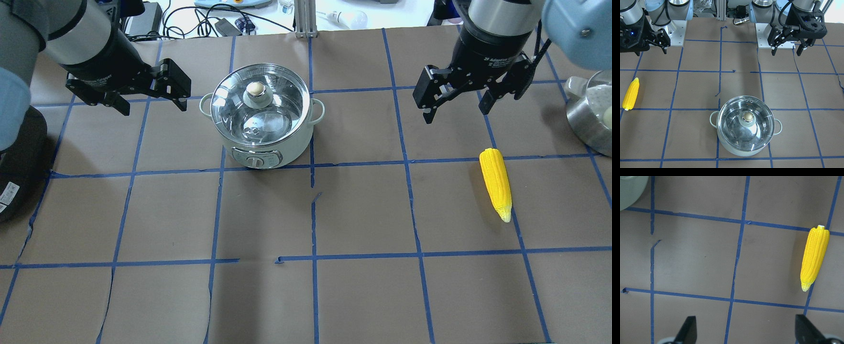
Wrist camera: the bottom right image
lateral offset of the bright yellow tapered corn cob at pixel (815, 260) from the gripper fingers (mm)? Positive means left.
-203
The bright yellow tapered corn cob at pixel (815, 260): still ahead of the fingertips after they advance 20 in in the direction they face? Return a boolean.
False
